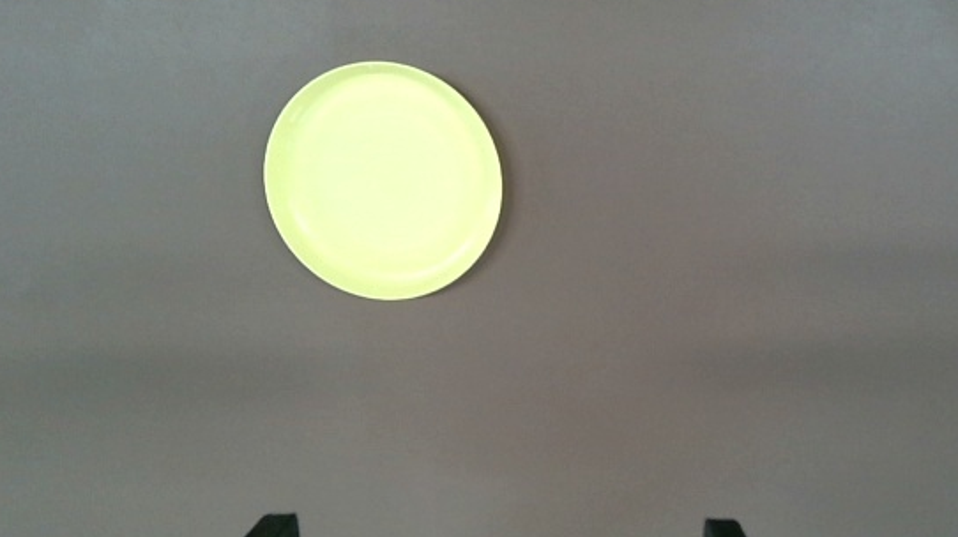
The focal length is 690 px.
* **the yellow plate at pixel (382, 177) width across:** 186 millimeters.
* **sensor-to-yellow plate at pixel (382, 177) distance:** 546 millimeters.
